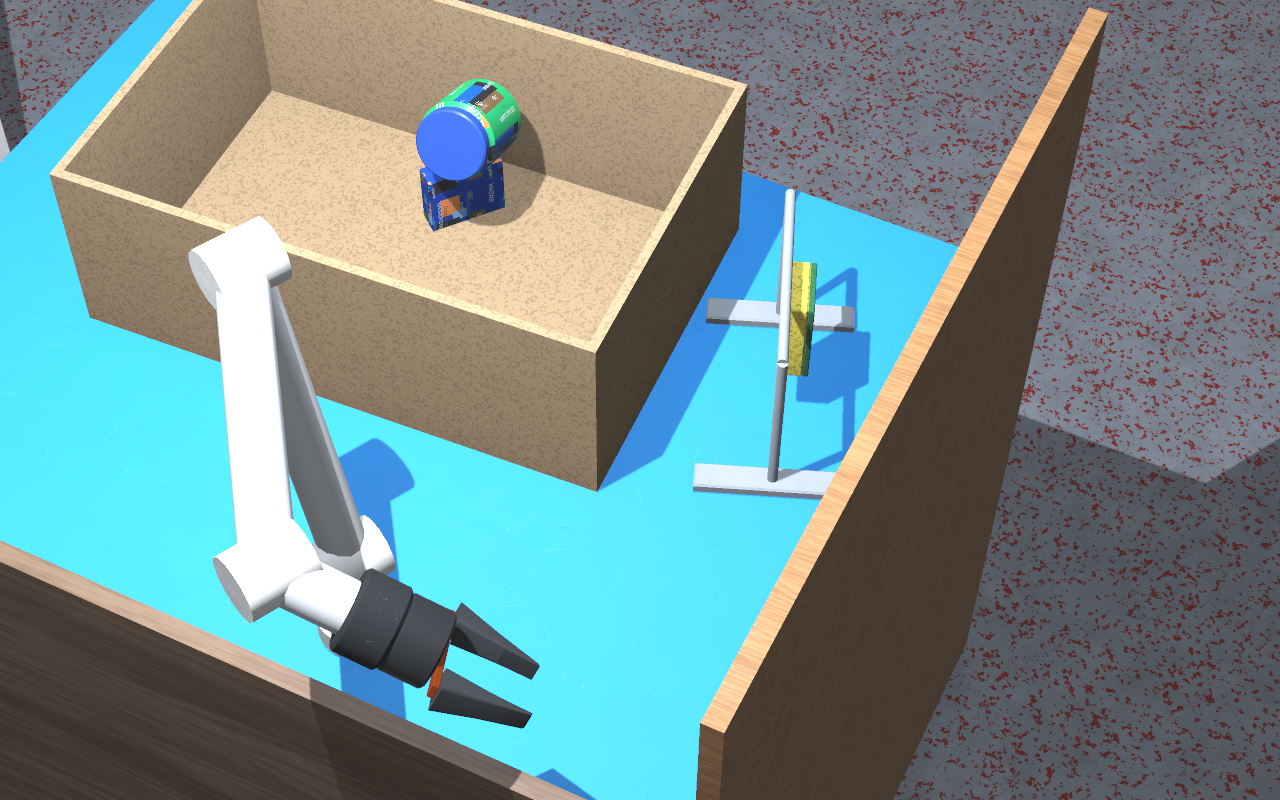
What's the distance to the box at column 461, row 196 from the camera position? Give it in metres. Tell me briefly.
2.46 m.
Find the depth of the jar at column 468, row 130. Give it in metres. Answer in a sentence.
I'd estimate 2.33 m.
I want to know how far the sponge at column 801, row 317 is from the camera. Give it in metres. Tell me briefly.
Approximately 2.20 m.
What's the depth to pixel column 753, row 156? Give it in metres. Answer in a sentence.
Pixel column 753, row 156 sits about 3.63 m away.
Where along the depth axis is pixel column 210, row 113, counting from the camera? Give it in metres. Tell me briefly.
Roughly 2.49 m.
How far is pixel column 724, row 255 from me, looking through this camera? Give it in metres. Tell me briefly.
About 2.46 m.
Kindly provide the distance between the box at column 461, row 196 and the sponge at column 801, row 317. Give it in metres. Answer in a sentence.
I'd say 0.47 m.
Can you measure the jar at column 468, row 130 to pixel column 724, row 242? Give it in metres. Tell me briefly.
Roughly 0.32 m.
